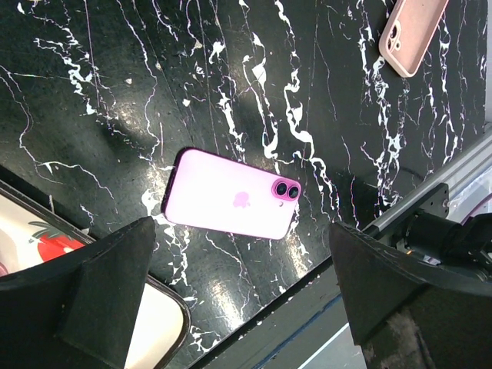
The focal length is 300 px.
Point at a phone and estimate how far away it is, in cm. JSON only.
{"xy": [216, 192], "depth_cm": 28.8}
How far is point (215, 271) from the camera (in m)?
0.318
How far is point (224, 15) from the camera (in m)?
0.259
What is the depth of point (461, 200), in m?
0.561
